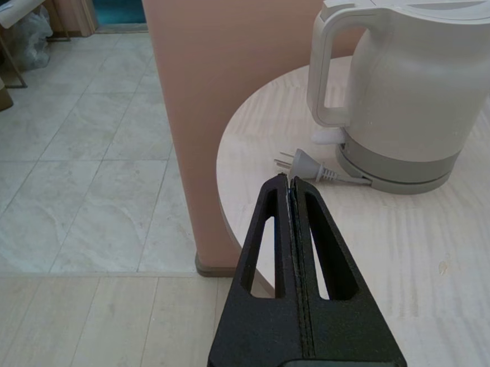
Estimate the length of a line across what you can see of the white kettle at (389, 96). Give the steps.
Real size ~ 17.4 cm
Opposite edges: (307, 96), (486, 96)
Size in the image = 486 - 307 = 179 px
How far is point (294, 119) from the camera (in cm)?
52.2
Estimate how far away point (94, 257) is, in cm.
127.5
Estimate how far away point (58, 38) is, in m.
2.511
